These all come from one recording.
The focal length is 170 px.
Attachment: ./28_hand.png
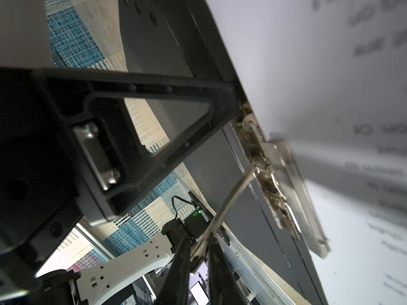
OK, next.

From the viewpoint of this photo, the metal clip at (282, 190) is 102 mm away.
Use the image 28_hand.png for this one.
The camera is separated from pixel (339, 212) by 77 mm.
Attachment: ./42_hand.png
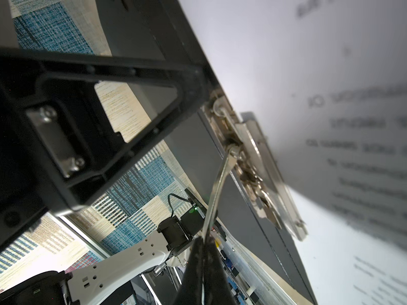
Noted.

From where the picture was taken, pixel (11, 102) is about 61 mm away.
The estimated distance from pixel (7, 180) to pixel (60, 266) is 847 mm.
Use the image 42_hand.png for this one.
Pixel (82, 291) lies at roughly 300 mm from the camera.
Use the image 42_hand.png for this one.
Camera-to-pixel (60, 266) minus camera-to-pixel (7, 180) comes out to 586 mm.
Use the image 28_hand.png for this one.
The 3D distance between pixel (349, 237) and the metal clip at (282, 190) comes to 34 mm.
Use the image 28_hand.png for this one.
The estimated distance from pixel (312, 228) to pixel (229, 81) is 88 mm.
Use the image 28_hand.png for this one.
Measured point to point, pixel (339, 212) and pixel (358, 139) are 40 mm apart.
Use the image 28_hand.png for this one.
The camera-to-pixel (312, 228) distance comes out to 97 mm.
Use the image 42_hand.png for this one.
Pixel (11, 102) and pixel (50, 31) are 649 mm apart.
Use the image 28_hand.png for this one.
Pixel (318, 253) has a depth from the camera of 107 mm.
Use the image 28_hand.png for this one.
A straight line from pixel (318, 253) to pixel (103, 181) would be 128 mm long.
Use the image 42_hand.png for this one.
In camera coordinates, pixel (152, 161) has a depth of 734 mm.
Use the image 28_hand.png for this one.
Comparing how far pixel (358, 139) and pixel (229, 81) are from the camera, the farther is pixel (229, 81).
